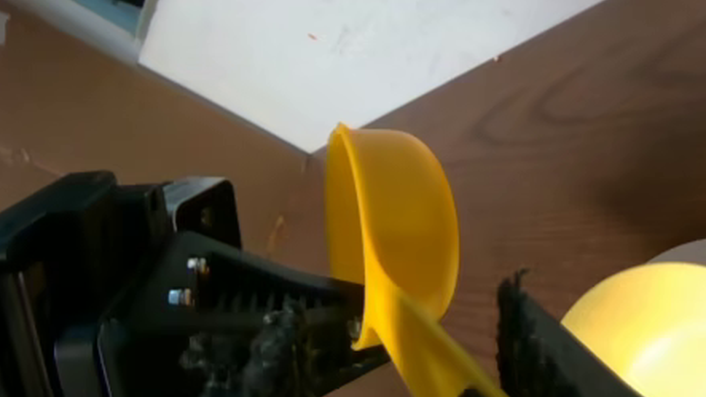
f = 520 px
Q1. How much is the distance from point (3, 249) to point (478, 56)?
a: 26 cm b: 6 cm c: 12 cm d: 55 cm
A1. d

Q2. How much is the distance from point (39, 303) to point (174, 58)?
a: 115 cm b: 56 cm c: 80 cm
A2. c

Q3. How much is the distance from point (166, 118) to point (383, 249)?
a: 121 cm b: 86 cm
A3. b

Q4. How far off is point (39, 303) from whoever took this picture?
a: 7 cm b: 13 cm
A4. b

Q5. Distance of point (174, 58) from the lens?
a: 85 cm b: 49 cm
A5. a

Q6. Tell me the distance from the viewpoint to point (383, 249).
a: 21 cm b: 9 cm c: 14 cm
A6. c

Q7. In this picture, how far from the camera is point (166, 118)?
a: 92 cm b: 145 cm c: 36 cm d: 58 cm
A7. a

